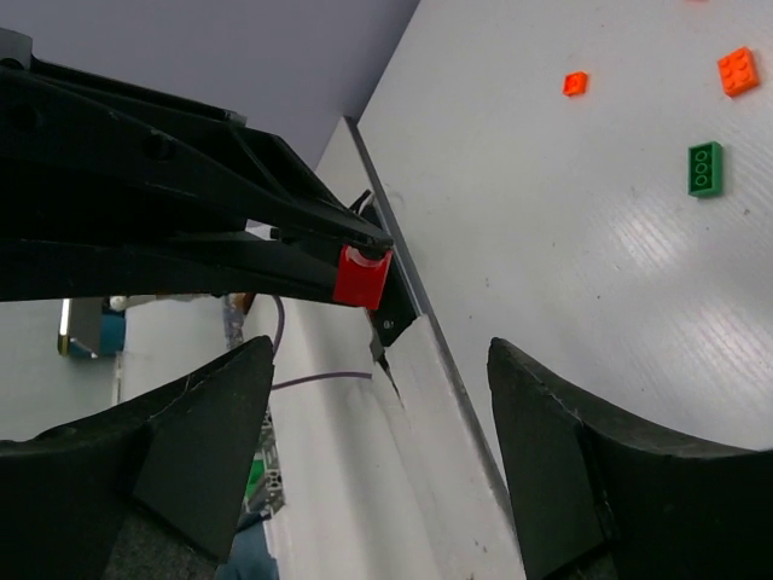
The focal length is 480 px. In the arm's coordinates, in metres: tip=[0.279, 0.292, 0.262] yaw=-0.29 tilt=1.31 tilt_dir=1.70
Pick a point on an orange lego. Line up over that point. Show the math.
Orange lego: at (739, 77)
Where the gripper would land: (735, 366)
Offset right in the picture ≈ 0.029 m
Offset up in the picture ≈ 0.172 m
Picture right, in the arm's axes = (cos(yaw), sin(yaw)) = (cos(-0.29), sin(-0.29)) = (0.958, -0.286)
Picture up, in the arm's axes = (-sin(yaw), cos(yaw)) = (0.286, 0.958)
Move = offset right * picture right + offset up * picture up = 0.029 * (0.958, -0.286) + 0.172 * (0.286, 0.958) = (0.077, 0.156) m
Goal = tip + move = (0.279, 0.292) + (0.077, 0.156) = (0.356, 0.448) m
Distance to move = sqrt(0.077^2 + 0.156^2) = 0.174 m
Lined up already (within 0.02 m)? 0.174 >= 0.02, so no
